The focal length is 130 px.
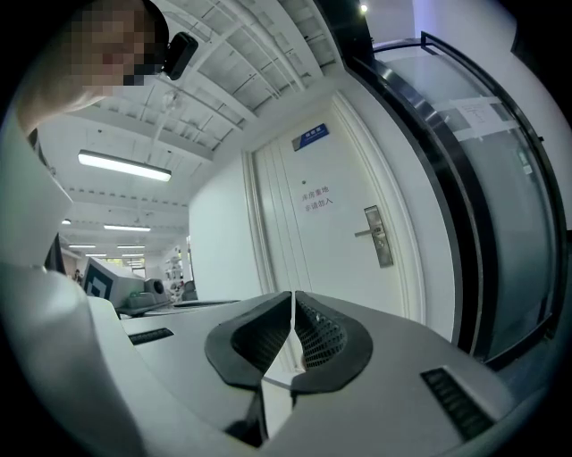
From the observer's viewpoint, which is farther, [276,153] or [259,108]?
[259,108]

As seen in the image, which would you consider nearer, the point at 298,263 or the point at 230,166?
the point at 298,263

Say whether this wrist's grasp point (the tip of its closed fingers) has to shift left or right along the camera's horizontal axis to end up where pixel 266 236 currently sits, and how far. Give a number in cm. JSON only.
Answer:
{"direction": "left", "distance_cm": 15.5}

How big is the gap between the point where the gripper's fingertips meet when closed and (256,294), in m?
1.026

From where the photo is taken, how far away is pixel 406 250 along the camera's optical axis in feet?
1.713

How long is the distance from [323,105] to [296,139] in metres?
0.372

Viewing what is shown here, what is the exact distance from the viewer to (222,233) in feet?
4.235

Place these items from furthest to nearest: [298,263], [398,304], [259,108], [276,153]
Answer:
1. [259,108]
2. [276,153]
3. [298,263]
4. [398,304]

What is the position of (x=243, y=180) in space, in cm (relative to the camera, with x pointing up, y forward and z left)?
(41.3, 116.3, 40.4)

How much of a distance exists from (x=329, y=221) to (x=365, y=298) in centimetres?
48.7

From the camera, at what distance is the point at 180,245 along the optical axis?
2.982m

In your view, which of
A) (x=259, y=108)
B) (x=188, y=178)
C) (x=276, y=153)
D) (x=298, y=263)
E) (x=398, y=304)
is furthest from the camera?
(x=188, y=178)

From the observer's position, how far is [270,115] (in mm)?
1155

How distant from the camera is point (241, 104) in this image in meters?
1.113

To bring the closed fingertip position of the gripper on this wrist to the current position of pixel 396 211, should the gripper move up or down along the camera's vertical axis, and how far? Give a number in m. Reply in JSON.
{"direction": "up", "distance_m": 0.127}

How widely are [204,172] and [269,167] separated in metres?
1.287

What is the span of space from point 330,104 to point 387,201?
0.892 m

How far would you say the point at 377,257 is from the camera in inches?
24.64

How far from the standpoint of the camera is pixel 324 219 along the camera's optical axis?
0.808 meters

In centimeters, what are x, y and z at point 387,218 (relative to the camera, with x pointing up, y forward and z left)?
(4.0, 60.3, -51.3)

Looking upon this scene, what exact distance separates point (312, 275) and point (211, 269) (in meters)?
1.154

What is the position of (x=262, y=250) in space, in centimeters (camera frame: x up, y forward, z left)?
(-18.4, 99.4, 19.2)

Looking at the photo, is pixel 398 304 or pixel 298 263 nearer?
pixel 398 304

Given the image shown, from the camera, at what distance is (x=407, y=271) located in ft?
1.671

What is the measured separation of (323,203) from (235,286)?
1.020 m

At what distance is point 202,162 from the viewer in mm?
1643

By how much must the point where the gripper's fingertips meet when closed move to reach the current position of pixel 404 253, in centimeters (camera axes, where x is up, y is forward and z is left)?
(-7.9, 42.1, -57.1)
